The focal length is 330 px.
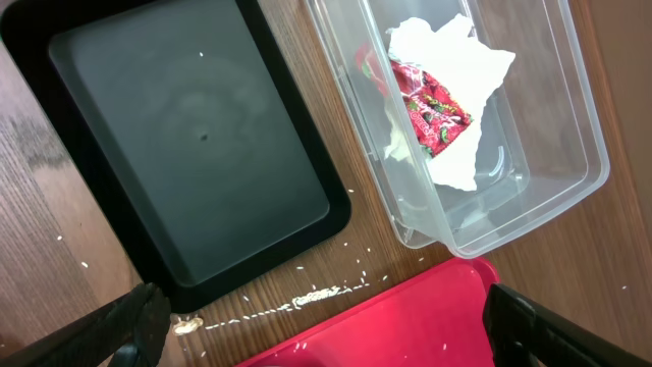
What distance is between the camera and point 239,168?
320 mm

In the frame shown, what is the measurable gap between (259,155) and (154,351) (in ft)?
0.813

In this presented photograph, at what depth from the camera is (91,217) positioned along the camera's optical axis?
290 mm

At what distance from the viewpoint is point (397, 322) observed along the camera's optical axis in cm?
36.8

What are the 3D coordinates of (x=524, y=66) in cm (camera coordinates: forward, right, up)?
(34.8, 21.0, 12.5)

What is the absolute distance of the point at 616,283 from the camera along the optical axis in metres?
0.459

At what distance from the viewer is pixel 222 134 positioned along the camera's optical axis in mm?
315

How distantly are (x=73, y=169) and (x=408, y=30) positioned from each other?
0.334 metres

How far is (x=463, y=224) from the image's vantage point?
37.7 cm

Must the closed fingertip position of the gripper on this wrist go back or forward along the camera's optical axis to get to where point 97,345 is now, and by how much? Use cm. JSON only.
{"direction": "back", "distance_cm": 2.7}

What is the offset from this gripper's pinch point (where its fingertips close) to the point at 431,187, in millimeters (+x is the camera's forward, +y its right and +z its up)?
(162, 83, 32)

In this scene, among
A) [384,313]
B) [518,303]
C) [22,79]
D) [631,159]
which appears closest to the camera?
[518,303]

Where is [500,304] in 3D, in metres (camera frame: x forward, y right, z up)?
(0.087, 0.046, -0.032)

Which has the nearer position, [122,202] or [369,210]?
[122,202]

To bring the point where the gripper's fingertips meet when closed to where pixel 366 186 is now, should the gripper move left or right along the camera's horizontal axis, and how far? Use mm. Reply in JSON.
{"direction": "right", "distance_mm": 44}

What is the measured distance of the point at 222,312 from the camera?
0.321m

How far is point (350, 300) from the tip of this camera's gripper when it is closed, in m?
0.277

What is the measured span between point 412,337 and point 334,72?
0.998 ft

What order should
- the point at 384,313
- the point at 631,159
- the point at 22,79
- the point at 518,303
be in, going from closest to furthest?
the point at 518,303
the point at 22,79
the point at 384,313
the point at 631,159

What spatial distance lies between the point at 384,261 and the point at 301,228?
102 mm

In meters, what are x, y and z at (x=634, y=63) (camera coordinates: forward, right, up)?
(0.453, 0.426, 0.167)

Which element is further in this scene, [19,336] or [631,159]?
[631,159]

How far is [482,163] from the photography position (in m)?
0.387

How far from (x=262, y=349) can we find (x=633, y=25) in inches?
24.78

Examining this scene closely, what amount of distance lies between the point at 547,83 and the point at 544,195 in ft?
0.370

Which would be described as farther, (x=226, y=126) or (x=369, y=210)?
(x=369, y=210)

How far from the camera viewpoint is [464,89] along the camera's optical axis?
1.116ft
